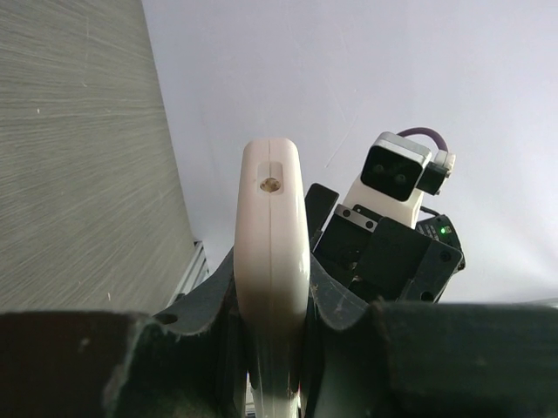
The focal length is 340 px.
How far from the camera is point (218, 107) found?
2.258ft

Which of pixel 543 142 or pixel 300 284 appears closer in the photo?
pixel 300 284

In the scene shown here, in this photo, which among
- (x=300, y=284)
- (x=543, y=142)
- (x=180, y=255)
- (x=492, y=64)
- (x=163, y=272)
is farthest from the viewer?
(x=543, y=142)

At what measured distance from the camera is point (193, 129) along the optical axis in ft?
2.286

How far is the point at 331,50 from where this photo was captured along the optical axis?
66.8 centimetres

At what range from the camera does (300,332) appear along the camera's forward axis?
0.081m

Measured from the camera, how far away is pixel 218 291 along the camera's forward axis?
0.288 ft

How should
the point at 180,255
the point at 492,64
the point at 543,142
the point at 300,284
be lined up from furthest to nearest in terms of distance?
the point at 543,142 → the point at 492,64 → the point at 180,255 → the point at 300,284

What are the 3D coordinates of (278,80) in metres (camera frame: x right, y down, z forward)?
(-0.003, -0.260, 0.680)

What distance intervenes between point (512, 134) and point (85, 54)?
79.7 centimetres

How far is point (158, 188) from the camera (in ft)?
1.843

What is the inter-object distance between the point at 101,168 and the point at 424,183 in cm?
33.9

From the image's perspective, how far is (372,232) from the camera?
26.3 centimetres

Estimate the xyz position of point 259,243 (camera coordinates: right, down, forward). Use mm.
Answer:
(-4, 7, 72)

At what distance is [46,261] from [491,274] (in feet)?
2.961

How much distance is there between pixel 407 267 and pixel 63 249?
29.0 cm

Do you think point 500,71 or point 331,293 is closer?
point 331,293

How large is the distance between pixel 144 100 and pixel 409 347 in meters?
0.598

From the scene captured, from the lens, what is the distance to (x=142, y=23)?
0.591 metres

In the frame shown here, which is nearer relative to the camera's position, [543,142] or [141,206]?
[141,206]

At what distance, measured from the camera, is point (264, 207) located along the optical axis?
0.079 meters

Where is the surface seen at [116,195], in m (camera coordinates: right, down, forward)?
(-0.199, -0.019, 0.414)

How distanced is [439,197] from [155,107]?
62.1 centimetres
